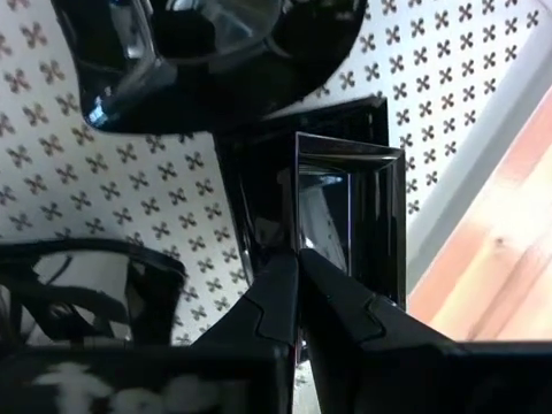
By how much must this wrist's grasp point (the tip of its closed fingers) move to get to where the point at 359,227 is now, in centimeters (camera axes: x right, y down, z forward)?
(2.3, -1.0, 3.3)

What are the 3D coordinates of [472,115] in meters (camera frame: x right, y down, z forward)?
(0.091, -0.043, 0.174)

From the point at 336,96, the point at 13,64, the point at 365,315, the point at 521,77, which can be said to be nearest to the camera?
the point at 365,315

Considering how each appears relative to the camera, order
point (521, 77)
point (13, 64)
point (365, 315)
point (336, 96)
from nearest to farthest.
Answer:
point (365, 315) → point (13, 64) → point (336, 96) → point (521, 77)

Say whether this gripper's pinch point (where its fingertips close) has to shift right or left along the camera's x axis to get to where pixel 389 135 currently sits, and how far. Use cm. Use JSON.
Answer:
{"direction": "right", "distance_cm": 4.1}

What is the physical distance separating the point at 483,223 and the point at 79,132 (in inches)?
7.80

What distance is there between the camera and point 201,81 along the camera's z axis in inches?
4.31

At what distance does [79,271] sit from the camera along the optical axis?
14.8 cm

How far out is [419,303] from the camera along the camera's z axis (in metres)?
0.21

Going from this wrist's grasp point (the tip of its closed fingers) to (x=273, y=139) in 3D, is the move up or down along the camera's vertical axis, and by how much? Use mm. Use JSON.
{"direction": "up", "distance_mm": 43}

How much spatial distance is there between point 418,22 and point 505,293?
0.555 feet

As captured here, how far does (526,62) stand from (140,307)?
20.6 cm

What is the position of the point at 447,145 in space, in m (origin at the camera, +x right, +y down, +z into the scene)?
(0.081, -0.029, 0.176)

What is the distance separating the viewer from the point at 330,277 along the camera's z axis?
8.6 cm

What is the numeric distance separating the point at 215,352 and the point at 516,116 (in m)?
0.20

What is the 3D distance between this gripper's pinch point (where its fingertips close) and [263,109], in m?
0.05

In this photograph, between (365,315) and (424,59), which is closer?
(365,315)

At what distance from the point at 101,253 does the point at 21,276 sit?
30 mm

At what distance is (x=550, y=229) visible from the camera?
0.22 metres

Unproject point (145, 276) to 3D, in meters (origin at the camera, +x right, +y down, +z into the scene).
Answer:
(-0.055, 0.029, 0.158)

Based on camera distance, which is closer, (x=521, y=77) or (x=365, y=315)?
(x=365, y=315)

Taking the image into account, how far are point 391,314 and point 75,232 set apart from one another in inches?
4.90

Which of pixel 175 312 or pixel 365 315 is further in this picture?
pixel 175 312

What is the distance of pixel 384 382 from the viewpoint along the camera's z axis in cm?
5.3

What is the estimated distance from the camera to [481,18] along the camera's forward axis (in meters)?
0.16

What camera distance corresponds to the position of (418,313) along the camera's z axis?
0.696ft

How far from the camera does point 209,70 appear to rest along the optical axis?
10.9 cm
